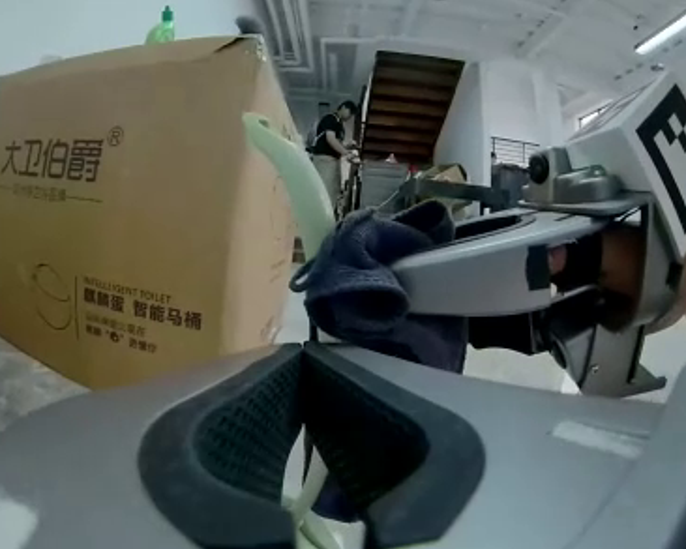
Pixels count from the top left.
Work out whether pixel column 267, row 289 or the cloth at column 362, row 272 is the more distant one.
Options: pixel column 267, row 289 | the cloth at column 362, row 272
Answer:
pixel column 267, row 289
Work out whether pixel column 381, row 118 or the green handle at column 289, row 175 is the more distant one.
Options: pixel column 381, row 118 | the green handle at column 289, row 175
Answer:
pixel column 381, row 118
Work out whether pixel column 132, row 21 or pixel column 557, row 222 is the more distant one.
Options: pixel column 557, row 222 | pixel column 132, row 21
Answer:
pixel column 132, row 21
